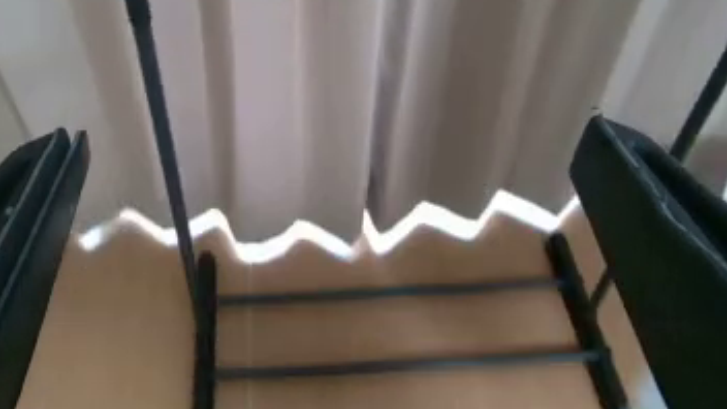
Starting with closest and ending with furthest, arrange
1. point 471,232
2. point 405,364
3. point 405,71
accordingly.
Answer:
1. point 405,71
2. point 405,364
3. point 471,232

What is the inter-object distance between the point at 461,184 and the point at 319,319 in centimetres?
41.4

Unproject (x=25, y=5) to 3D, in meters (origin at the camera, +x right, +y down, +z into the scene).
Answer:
(-0.534, -0.316, 1.005)

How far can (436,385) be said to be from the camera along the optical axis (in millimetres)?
1338

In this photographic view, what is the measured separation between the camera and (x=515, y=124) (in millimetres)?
1388

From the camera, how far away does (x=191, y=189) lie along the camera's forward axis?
4.572ft

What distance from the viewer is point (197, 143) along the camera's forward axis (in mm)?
1288

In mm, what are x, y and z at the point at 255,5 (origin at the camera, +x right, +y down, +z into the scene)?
(-171, -315, 1046)

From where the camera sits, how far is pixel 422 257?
5.008 ft

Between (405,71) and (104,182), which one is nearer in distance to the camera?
(405,71)

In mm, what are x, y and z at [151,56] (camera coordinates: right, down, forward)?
(-264, -185, 816)

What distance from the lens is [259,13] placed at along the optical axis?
105.9 centimetres

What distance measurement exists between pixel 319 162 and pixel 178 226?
1.258 ft

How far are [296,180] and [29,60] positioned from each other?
1.879ft

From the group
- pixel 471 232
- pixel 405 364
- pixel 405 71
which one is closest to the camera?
pixel 405 71

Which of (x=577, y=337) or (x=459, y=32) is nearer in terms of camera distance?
(x=459, y=32)

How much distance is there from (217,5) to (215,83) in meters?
0.17

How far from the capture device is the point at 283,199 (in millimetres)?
1437

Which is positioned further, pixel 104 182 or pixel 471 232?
pixel 471 232

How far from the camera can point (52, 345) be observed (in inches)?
52.44

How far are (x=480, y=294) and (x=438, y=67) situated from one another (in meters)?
0.51

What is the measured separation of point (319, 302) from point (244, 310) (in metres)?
0.16

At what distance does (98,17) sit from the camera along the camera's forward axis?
1.04 metres
